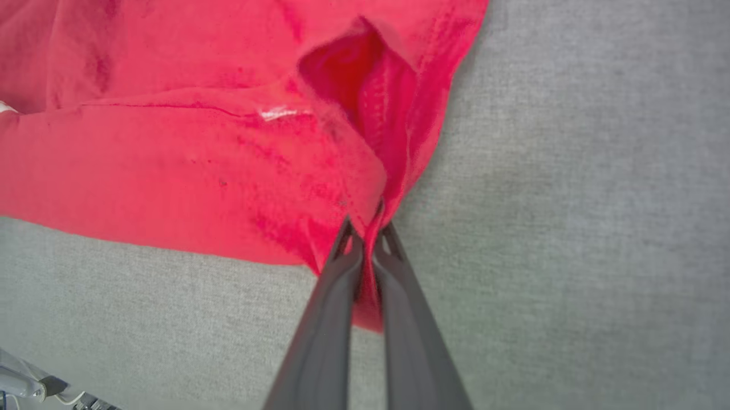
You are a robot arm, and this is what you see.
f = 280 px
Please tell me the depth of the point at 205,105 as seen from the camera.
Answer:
~15.0 cm
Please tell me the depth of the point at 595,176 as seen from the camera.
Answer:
~11.0 cm
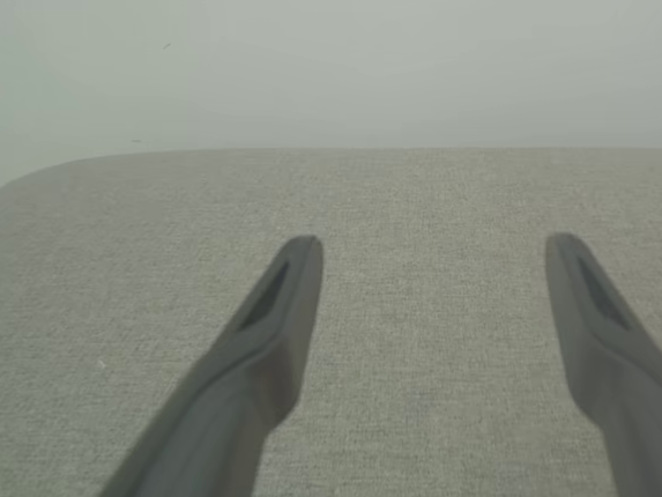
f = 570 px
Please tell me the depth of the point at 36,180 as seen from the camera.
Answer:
~50.3 cm
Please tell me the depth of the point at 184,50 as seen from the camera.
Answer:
~64.6 cm
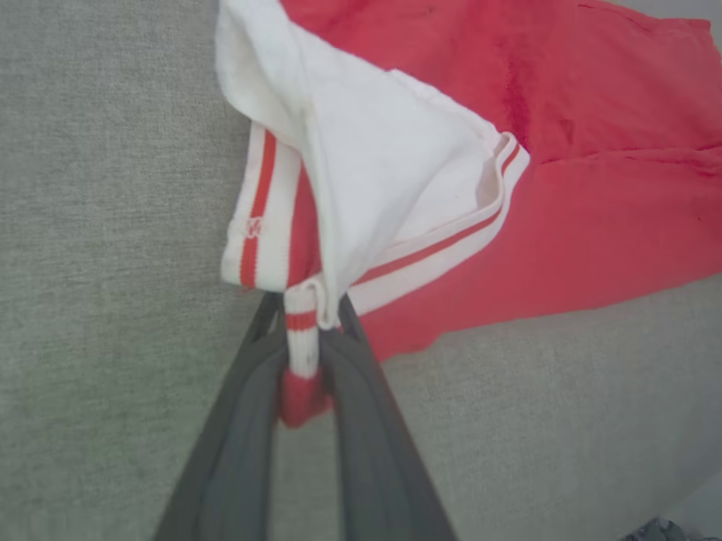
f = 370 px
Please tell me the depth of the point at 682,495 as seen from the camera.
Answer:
~23.9 cm
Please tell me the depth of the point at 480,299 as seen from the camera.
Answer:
~18.5 cm
